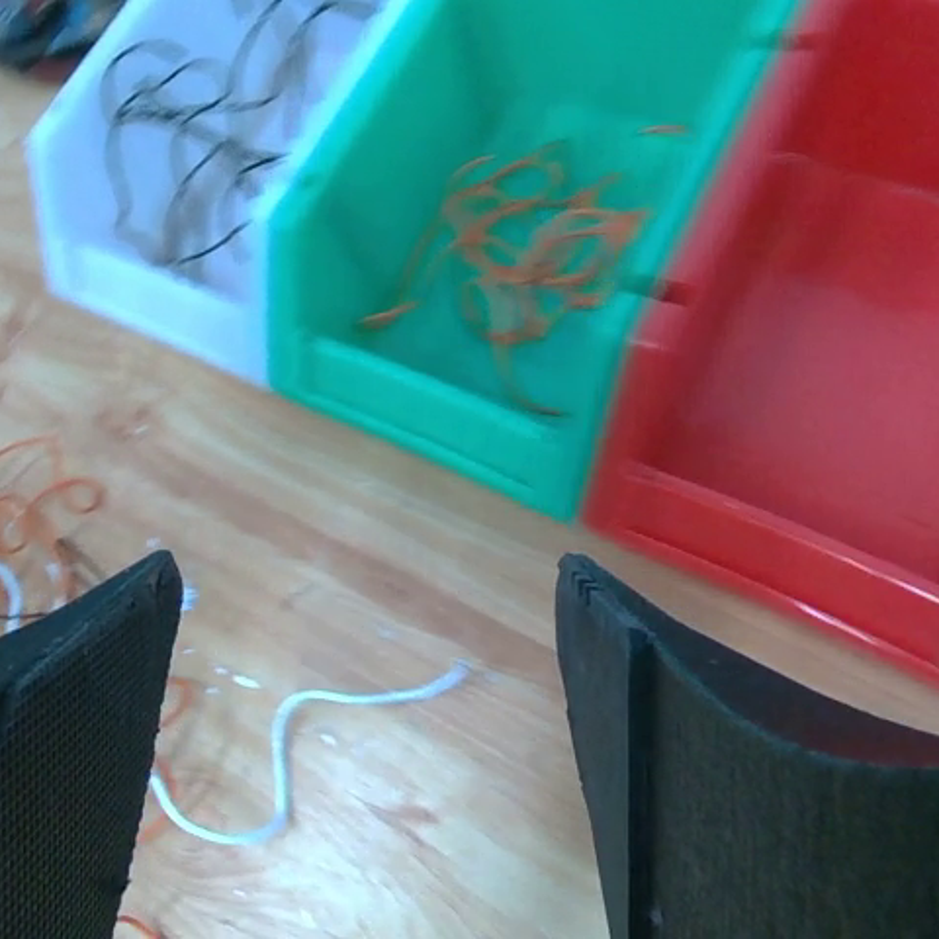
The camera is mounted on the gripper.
- remaining fingertip advance to the red bin at (896, 445) (centimeters): 9.8
- the plaid cloth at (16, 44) distance (gripper tips) (centimeters): 43.1
- fingertips to the green bin at (499, 77) along approach axis (centimeters): 25.2
- distance from fingertips to the white bin at (194, 304) (centimeters): 19.7
- the red bin at (896, 445) lateral position vs fingertips (centimeters): 16.4 right
